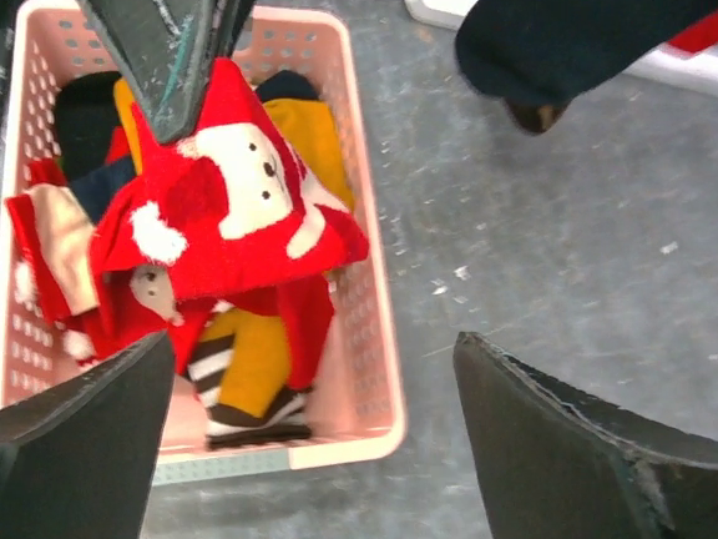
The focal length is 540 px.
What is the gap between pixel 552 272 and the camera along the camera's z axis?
0.457m

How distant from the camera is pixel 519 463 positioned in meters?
0.105

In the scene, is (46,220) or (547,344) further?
(547,344)

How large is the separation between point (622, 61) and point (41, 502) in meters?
0.307

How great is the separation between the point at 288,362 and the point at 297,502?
0.097 meters

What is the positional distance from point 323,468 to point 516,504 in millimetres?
273

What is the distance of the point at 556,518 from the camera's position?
0.291 ft

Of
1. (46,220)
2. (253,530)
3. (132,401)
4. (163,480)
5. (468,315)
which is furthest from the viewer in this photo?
(468,315)

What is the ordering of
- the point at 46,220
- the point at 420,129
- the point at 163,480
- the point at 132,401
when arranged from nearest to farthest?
the point at 132,401 → the point at 163,480 → the point at 46,220 → the point at 420,129

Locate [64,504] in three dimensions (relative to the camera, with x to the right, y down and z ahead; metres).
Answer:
(-0.047, 0.038, 0.082)

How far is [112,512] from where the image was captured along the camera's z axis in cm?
10.1

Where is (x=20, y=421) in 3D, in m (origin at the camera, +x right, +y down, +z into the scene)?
(-0.054, 0.024, 0.082)

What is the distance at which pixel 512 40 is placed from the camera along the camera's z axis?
0.276 meters

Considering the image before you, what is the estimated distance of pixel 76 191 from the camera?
12.54 inches

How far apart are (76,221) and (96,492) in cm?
26.0

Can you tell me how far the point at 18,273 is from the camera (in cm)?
27.5

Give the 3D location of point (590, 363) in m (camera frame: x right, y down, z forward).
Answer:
(0.182, 0.075, 0.438)

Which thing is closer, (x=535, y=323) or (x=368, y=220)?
(x=368, y=220)

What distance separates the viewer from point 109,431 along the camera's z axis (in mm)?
100

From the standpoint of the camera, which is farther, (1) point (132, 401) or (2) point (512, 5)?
(2) point (512, 5)

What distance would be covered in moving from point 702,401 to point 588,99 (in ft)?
0.939

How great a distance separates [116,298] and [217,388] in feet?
0.273

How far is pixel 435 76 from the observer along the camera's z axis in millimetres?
493
